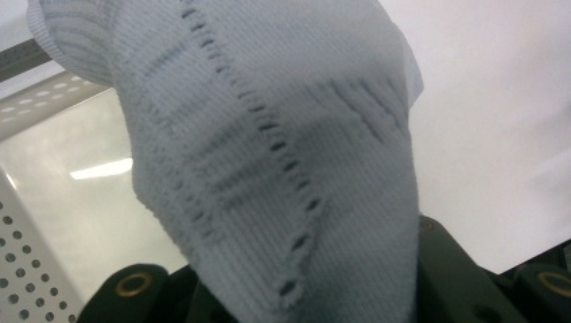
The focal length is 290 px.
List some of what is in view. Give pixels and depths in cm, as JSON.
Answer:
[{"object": "blue cloth", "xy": [270, 167], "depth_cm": 6.0}, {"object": "tray", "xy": [41, 256], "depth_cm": 26.7}]

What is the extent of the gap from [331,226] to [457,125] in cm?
31.1

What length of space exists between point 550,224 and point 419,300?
397 millimetres

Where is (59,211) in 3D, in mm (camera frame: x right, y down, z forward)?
(-216, 48, 277)

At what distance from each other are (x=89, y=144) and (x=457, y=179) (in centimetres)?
37.8

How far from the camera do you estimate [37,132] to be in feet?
0.876

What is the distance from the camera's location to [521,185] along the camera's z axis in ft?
1.085

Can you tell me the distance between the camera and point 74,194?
0.908 ft

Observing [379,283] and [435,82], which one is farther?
[435,82]

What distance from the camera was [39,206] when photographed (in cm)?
27.4

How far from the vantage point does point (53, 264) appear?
27.4cm

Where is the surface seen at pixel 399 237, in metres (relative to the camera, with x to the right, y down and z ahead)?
(0.026, 0.017, 0.066)

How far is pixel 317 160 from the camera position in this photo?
0.063 m

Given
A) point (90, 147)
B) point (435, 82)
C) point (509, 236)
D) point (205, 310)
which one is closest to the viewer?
point (205, 310)

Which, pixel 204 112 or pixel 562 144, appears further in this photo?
pixel 562 144

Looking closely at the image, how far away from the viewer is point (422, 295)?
63 mm

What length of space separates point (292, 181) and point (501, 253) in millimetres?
389

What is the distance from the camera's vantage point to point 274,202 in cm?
6.0
